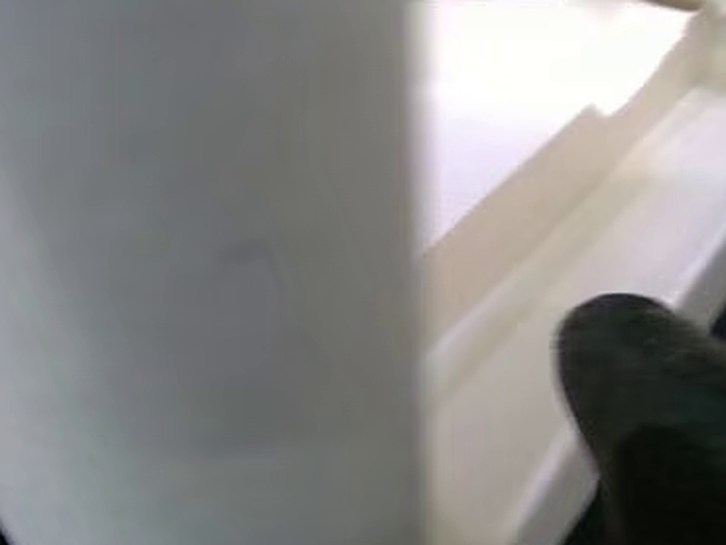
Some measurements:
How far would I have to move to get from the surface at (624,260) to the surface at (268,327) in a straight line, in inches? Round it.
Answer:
6 inches
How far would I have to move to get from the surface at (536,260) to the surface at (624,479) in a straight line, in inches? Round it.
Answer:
4 inches
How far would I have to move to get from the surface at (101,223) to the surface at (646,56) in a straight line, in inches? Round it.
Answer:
8 inches
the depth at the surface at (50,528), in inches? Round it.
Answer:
2 inches
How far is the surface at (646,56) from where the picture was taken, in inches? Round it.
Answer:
9 inches
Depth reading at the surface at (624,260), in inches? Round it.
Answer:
8 inches
